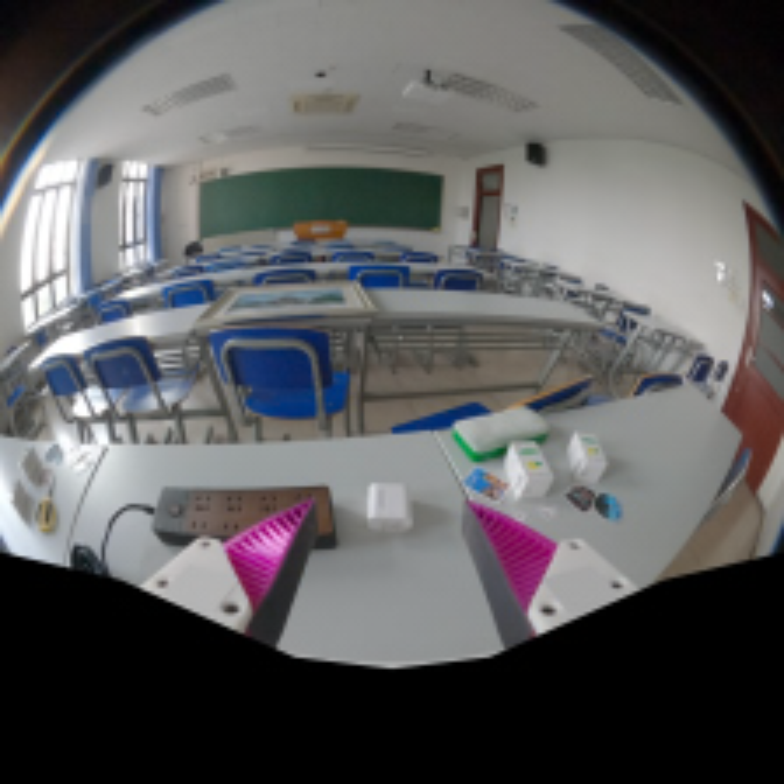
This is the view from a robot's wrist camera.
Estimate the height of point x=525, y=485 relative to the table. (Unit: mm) Its height is 33 mm.
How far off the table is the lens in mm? The camera is at 306 mm.
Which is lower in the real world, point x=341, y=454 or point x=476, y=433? Point x=341, y=454 is lower.
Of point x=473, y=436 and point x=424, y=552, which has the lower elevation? It's point x=424, y=552.
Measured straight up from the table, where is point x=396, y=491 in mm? It's 23 mm up.
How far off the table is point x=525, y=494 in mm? Its height is 16 mm.
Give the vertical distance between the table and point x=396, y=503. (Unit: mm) Its height is 21 mm.
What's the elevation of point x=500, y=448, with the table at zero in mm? Its height is 23 mm.
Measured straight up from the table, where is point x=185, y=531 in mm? It's 31 mm up.
